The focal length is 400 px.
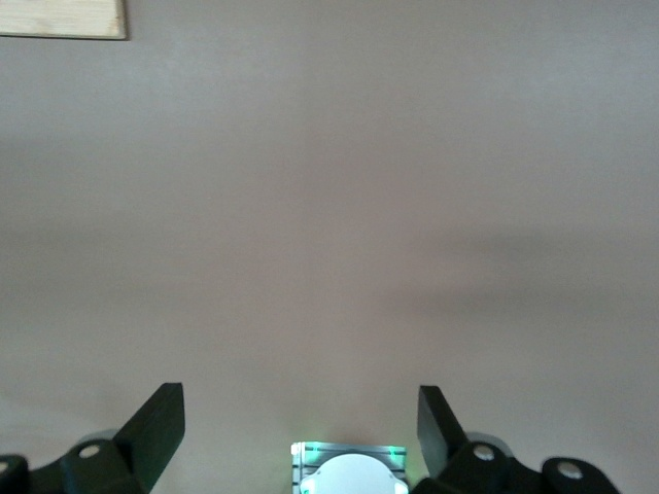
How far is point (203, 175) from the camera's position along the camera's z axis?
55.8cm

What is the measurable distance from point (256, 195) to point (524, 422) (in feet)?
1.866

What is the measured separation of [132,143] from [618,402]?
84.6 cm

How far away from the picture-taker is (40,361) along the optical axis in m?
0.656

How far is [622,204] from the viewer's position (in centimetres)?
55.0

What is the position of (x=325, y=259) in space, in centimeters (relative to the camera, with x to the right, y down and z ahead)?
(-0.9, 1.7, 58.8)

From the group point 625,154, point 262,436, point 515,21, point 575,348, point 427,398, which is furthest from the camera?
point 262,436

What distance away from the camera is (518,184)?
1.796ft

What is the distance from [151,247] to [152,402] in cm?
50.9

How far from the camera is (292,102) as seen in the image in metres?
0.526

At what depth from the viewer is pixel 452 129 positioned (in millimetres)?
529

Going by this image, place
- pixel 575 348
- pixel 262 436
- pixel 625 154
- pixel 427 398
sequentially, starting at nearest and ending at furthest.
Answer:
pixel 427 398, pixel 625 154, pixel 575 348, pixel 262 436

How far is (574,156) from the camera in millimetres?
534

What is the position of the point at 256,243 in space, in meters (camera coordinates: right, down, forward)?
(-0.110, -0.008, 0.585)

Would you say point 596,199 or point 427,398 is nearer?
point 427,398

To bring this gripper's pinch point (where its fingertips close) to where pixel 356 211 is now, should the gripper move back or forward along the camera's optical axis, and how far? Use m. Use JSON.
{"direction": "forward", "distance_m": 0.402}

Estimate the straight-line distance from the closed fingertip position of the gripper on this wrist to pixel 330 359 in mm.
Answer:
487

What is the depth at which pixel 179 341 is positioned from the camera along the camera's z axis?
636 millimetres

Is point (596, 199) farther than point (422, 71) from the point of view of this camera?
Yes

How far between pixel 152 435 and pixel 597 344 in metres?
0.682

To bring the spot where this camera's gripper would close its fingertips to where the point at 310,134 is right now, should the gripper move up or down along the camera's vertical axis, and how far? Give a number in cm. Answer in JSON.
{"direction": "up", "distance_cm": 21.4}

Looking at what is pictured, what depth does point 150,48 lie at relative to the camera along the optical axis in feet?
1.684

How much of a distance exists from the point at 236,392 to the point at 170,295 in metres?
0.195

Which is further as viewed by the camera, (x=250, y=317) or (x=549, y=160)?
(x=250, y=317)

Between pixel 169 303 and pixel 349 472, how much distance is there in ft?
1.323

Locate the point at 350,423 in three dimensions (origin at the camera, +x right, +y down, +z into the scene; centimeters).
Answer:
(3.1, 29.5, 67.0)

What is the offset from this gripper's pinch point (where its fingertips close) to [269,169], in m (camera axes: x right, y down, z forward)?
(-0.076, -0.170, 0.389)
